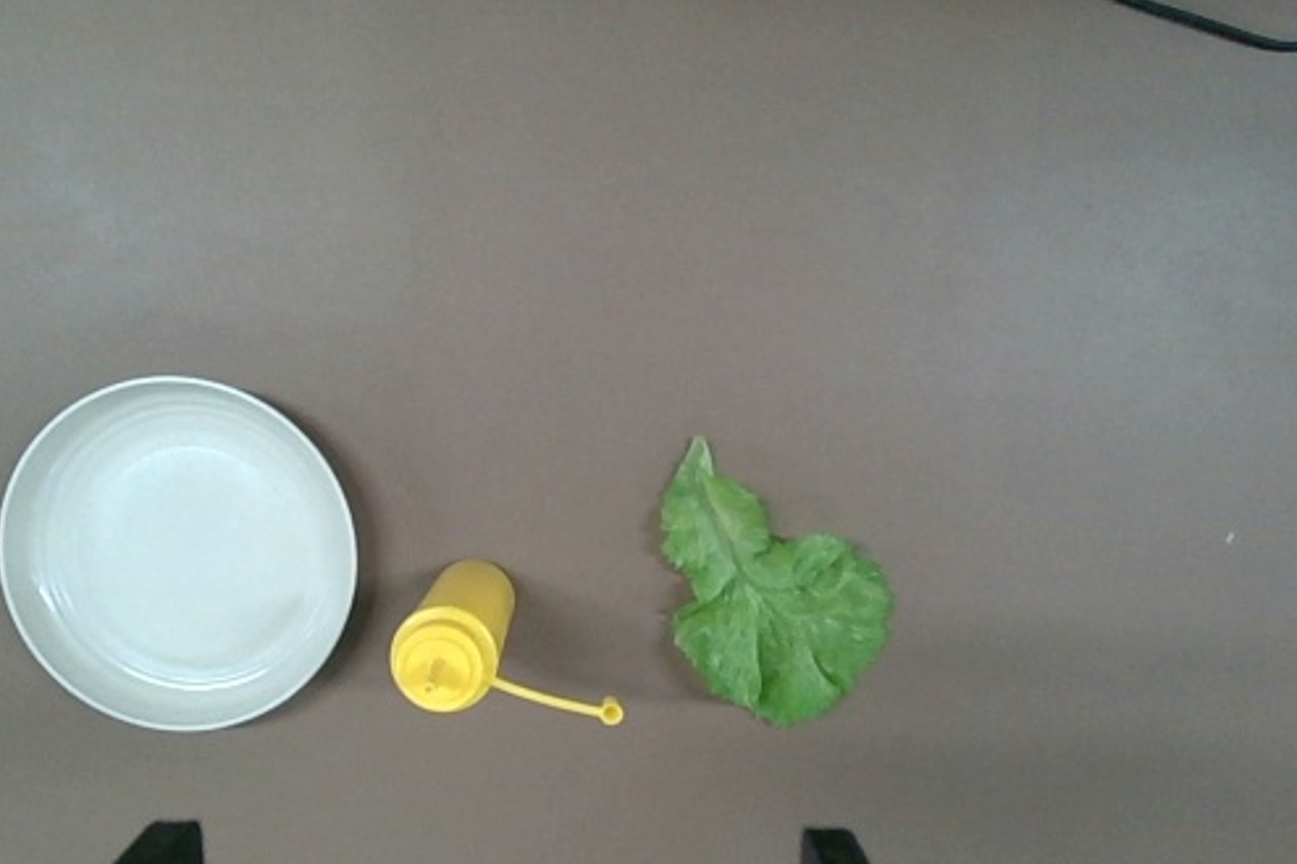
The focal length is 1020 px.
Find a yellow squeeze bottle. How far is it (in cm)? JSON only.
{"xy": [447, 647], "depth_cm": 43.1}
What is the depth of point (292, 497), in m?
0.575
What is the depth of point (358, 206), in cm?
56.4
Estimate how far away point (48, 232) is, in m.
0.564
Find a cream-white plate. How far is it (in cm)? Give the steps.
Location: (179, 537)
Edge pixels: (177, 376), (177, 728)
Apparent size = 728 - 376 = 352 px
True size ~ 19.9 cm
Depth = focal length * true size / apparent size = 1020 * 19.9 / 352 = 57.7 cm
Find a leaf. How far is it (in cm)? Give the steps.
Location: (778, 628)
Edge pixels: (665, 536), (860, 673)
Apparent size = sqrt((860 - 665)**2 + (673 - 536)**2) = 238 px
True size ~ 13.7 cm
Depth = focal length * true size / apparent size = 1020 * 13.7 / 238 = 58.7 cm
